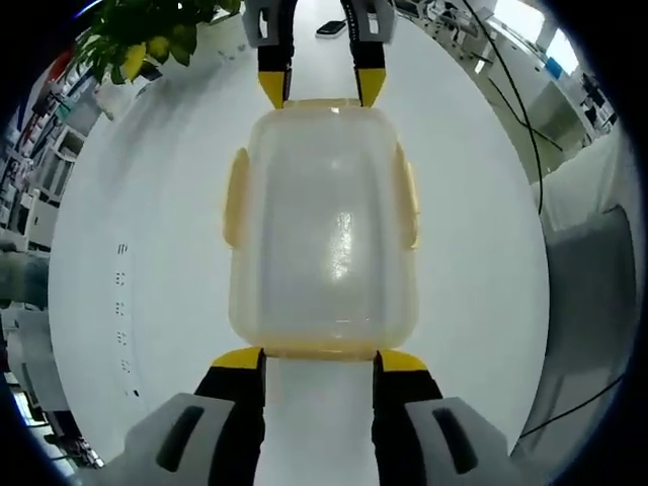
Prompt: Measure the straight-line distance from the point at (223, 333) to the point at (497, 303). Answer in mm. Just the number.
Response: 288

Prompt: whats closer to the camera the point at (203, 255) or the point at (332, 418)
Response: point at (332, 418)

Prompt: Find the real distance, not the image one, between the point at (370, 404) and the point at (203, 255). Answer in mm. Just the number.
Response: 221

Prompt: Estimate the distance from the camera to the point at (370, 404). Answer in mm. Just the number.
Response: 160

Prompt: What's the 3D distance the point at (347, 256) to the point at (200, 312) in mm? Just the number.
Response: 154

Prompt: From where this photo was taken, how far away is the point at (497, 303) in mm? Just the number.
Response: 168

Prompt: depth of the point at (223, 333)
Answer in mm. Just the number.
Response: 181

